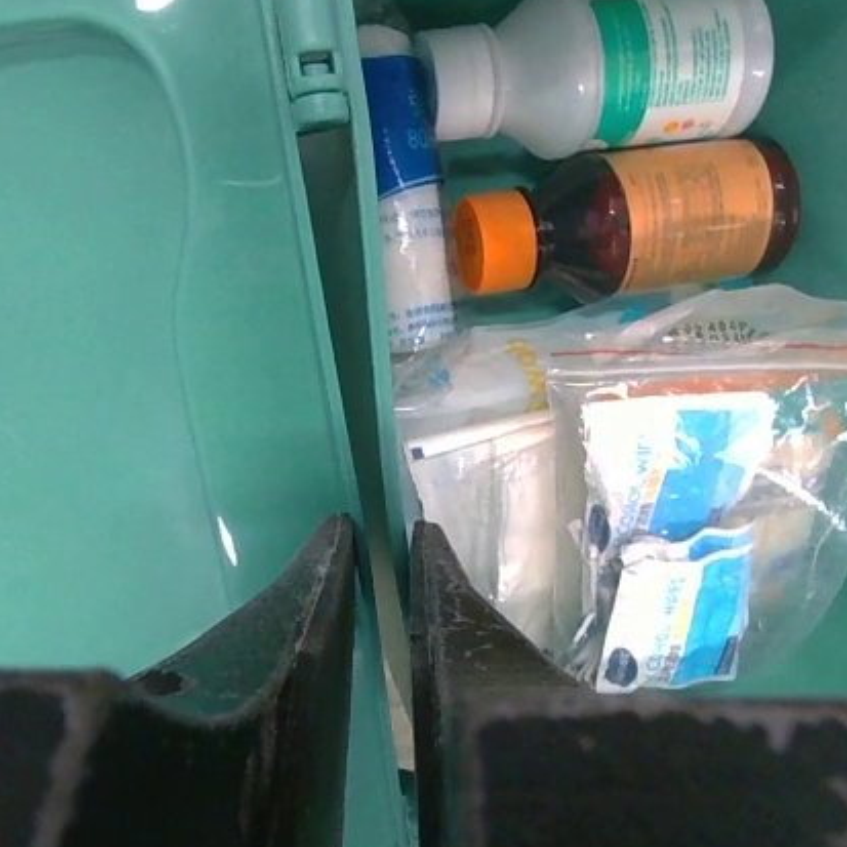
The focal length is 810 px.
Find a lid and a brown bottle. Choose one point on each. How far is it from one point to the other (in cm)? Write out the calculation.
Lid: at (495, 228), depth: about 22.4 cm
Brown bottle: at (677, 214), depth: about 22.5 cm
Difference in the image plane: about 5.2 cm
Depth difference = 22.5 - 22.4 = 0.1 cm
Distance = sqrt(difference in the image plane^2 + depth difference^2) = sqrt(5.2^2 + 0.1^2) = 5.2 cm
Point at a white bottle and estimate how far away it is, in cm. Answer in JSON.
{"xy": [644, 64], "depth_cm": 21.2}
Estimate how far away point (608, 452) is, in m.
0.196
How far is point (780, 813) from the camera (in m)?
0.030
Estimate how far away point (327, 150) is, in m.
0.133
